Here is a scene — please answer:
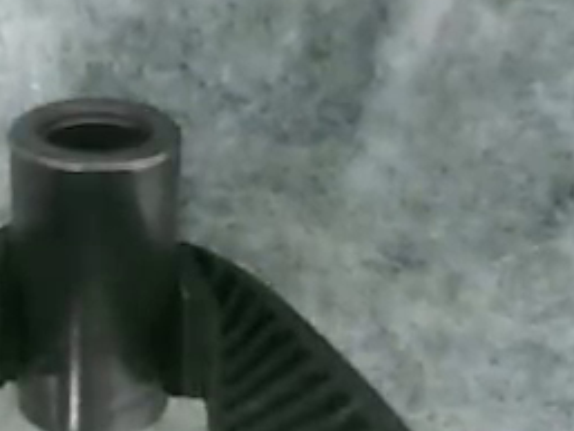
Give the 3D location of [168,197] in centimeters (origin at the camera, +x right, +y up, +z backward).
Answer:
(-1.3, 0.2, -11.2)

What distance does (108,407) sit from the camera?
11.7cm

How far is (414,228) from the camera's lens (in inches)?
5.46

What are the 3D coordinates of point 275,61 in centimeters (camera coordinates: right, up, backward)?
(-0.1, 2.0, -13.0)

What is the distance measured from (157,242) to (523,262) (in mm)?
55

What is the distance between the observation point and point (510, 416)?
0.487ft

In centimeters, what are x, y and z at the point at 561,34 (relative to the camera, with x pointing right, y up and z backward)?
(3.5, 2.4, -13.4)

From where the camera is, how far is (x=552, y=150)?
0.453ft

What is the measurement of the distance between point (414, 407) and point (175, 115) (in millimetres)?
53

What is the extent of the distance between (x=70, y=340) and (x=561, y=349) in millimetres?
70

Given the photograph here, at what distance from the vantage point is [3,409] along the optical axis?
13.8cm

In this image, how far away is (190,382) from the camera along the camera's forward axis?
0.12 meters

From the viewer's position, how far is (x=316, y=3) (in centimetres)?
12.8

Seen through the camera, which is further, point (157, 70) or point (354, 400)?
point (157, 70)

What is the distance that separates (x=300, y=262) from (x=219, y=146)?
0.02 meters

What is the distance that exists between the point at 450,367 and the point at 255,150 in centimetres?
4.1

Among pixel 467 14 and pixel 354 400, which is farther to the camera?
pixel 467 14

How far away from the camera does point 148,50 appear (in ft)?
0.42

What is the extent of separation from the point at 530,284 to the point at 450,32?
0.04 meters

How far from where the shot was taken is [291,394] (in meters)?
0.10
